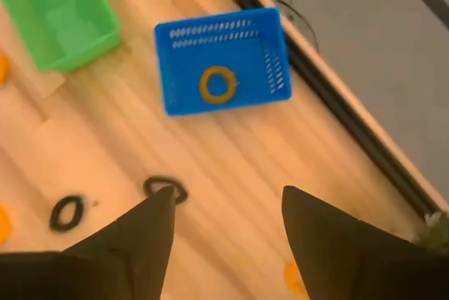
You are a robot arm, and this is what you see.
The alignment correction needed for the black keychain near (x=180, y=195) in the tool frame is 45 mm left and 132 mm down.
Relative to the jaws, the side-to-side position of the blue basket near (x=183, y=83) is 42 mm left.
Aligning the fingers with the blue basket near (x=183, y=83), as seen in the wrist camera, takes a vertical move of 12 mm up.
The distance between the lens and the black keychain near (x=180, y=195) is 373 mm.
